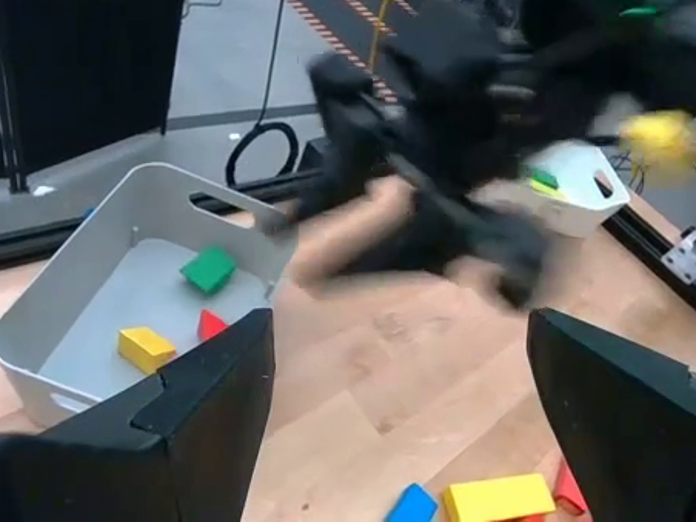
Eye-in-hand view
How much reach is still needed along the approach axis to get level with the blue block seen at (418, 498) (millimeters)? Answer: 179
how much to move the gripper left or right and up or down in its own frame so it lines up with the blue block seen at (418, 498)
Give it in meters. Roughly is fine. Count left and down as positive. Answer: -0.04, 0.24
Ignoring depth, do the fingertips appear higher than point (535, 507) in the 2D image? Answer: yes
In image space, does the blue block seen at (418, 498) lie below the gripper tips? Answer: yes
